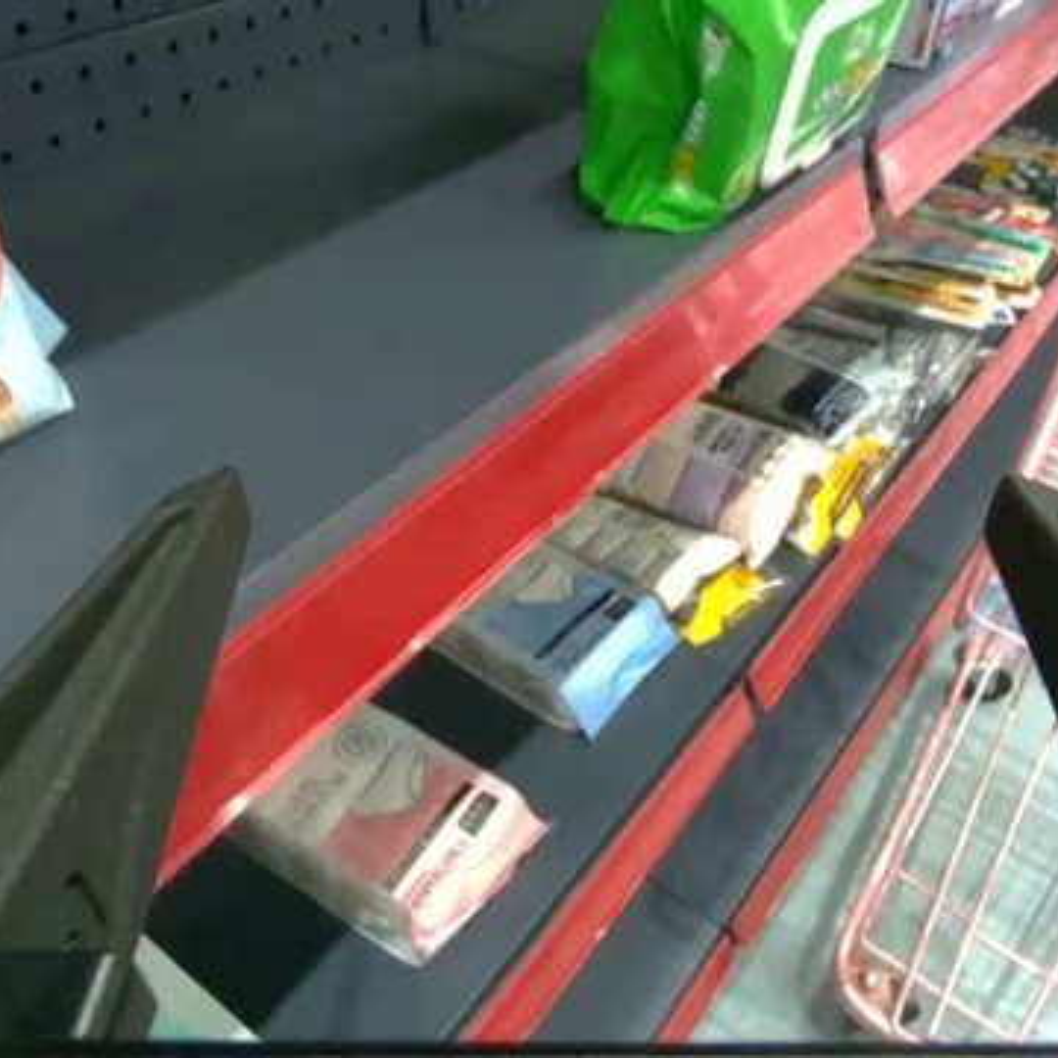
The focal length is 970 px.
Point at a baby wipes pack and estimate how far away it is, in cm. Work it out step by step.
Location: (562, 636)
Endpoints: (516, 701), (602, 571)
Span in the image = sqrt((602 - 516)^2 + (701 - 571)^2) = 156 px
Real span: about 13.0 cm
Distance from the camera = focal length * real span / span in the image = 970 * 13.0 / 156 = 80.8 cm
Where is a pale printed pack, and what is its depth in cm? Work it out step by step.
Location: (386, 827)
Endpoints: (329, 907), (447, 750)
Span in the image = sqrt((447 - 329)^2 + (907 - 750)^2) = 196 px
Real span: about 12.6 cm
Distance from the camera = focal length * real span / span in the image = 970 * 12.6 / 196 = 62.4 cm
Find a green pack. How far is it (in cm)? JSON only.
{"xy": [733, 77], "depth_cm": 37.1}
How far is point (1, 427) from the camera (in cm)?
30.6
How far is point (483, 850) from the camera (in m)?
0.637
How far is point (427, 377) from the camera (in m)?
0.333
